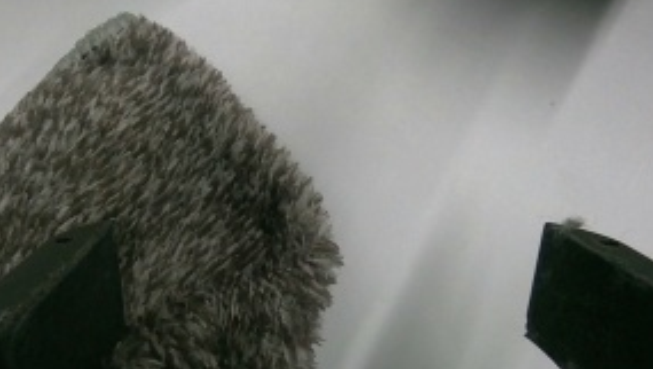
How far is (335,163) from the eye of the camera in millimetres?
150

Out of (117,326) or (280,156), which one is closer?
(117,326)

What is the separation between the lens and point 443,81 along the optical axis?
16.7 cm

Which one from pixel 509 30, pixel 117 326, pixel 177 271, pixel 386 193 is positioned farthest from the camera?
pixel 509 30

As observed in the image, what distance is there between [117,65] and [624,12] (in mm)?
173

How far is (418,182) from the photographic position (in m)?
0.151

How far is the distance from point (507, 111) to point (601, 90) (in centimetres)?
3.4

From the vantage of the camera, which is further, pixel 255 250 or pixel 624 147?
pixel 624 147

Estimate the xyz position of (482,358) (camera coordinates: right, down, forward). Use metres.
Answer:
(0.041, 0.046, 0.133)

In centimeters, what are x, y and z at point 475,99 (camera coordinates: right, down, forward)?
(4.7, -2.7, 16.6)

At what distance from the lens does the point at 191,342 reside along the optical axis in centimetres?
9.0

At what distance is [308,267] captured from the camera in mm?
109

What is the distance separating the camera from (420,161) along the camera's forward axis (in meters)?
0.154

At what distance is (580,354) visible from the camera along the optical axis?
3.42 inches

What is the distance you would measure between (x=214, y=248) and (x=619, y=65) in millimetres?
148

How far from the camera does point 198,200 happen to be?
13.1 centimetres

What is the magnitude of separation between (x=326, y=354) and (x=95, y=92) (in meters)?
0.091

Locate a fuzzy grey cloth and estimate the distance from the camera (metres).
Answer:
[143, 260], 0.120 metres
